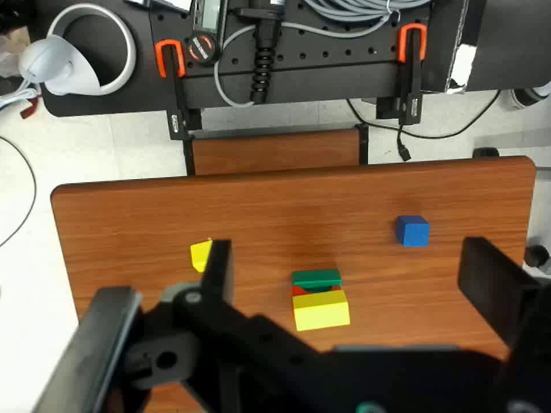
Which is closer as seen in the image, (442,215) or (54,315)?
(442,215)

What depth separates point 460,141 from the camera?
1267 millimetres

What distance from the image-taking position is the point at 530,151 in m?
1.281

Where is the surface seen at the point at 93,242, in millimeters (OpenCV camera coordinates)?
(-231, 46, 538)

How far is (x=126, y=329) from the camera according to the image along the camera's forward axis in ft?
0.323

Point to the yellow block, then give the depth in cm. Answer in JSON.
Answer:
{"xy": [322, 311], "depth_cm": 48.8}

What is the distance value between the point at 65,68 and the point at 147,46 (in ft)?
0.316

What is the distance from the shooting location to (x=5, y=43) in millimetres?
1046

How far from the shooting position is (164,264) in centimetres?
54.6

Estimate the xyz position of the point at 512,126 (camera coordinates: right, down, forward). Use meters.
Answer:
(0.708, -0.239, 1.255)

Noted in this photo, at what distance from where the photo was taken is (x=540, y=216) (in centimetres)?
134.0

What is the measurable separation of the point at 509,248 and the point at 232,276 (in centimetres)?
50.6

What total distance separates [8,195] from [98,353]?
57.06 inches

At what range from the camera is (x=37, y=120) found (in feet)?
4.062

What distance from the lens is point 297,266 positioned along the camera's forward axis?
548 mm

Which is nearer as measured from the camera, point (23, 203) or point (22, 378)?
point (23, 203)

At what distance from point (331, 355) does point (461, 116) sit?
4.312 ft
